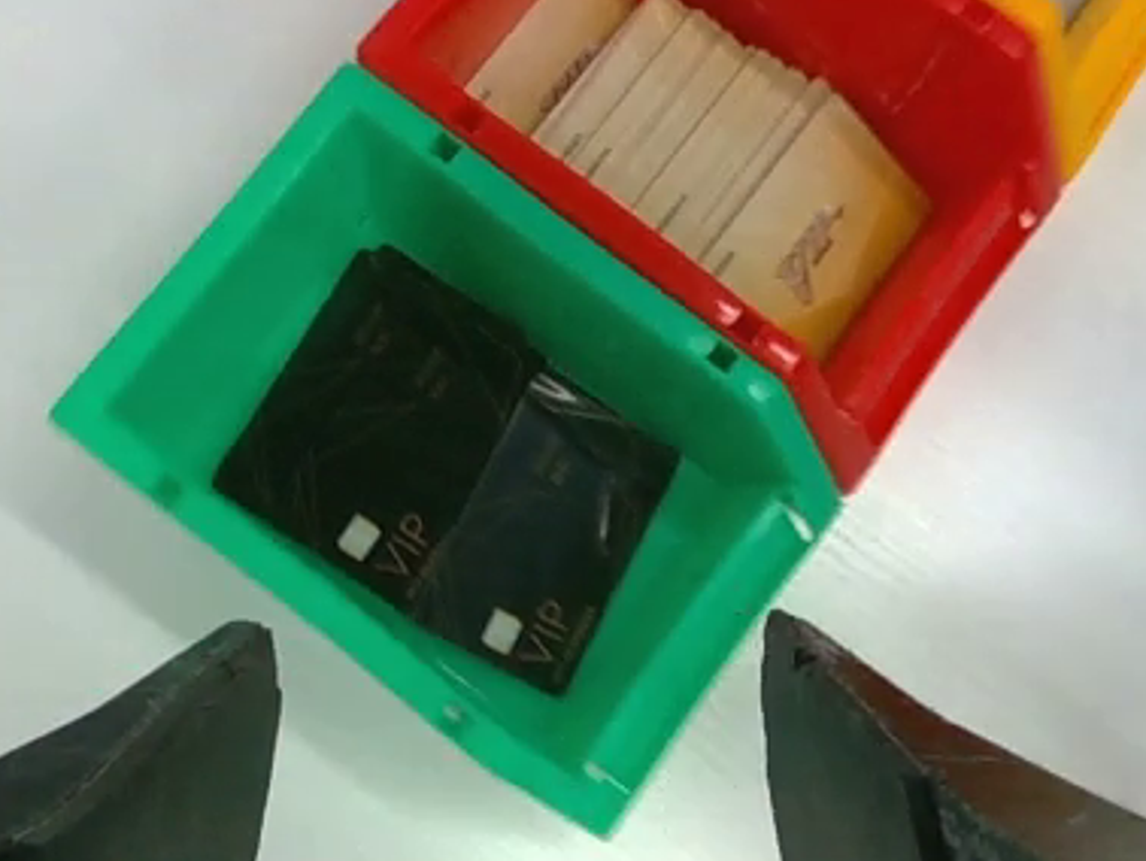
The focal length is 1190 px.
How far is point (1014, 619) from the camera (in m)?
0.374
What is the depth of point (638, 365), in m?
0.329
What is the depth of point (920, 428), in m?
0.381
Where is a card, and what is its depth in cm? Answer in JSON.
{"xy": [832, 219], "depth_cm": 37.0}
